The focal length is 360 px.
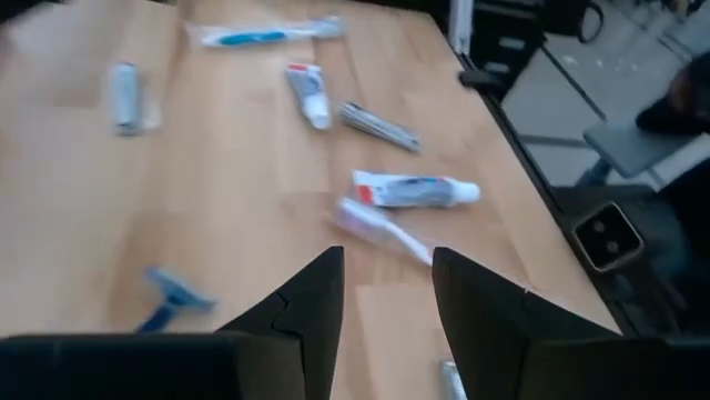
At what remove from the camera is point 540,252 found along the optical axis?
0.966 ft

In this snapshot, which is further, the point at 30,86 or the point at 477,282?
the point at 30,86

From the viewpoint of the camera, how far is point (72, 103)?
277 millimetres

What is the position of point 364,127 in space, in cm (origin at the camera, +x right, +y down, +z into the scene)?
(0.6, -7.0, 33.1)

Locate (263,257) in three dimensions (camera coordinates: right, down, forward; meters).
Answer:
(-0.062, 0.035, 0.236)

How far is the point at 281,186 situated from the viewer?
0.902 ft

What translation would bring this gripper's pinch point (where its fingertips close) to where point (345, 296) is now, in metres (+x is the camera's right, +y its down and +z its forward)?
(-0.018, 0.041, 0.123)

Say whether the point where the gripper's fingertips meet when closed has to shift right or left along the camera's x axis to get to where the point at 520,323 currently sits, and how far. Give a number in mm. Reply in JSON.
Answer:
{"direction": "right", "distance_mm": 18}

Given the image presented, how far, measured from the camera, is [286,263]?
237 millimetres

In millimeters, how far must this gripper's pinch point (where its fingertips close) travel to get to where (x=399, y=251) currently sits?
156

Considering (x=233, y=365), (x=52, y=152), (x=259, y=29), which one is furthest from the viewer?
(x=259, y=29)

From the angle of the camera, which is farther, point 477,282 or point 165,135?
point 165,135

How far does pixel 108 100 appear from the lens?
28.8 centimetres

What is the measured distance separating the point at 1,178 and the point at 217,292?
160 millimetres

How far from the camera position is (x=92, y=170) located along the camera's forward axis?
0.246 meters

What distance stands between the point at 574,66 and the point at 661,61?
121.4cm

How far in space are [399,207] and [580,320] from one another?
228 millimetres

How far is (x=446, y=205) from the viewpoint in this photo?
29.4 cm

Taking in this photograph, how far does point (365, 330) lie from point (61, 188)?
8.55 inches

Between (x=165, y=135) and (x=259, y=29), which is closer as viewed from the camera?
(x=165, y=135)

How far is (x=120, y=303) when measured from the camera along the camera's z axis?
0.198 metres

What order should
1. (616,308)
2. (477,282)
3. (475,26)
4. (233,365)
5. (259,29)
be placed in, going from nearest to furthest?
(233,365) < (477,282) < (616,308) < (259,29) < (475,26)

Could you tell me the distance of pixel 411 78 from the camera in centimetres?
41.5

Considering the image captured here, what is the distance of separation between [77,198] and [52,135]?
65mm

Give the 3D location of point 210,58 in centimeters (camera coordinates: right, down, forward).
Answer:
(-14.6, -14.3, 35.3)

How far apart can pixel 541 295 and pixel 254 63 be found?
33.5cm

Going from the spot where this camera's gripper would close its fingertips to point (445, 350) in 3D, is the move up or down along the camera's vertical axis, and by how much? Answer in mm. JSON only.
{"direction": "down", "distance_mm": 73}
